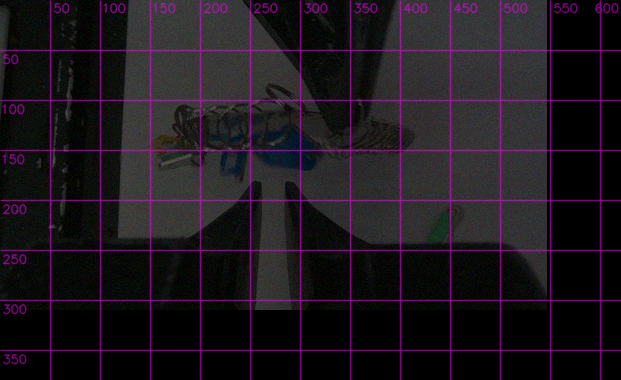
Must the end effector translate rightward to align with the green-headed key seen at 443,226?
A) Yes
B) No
A
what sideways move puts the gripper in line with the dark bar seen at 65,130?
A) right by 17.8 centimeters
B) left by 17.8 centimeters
B
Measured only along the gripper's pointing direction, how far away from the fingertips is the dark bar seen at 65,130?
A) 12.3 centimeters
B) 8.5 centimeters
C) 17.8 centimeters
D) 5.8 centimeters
B
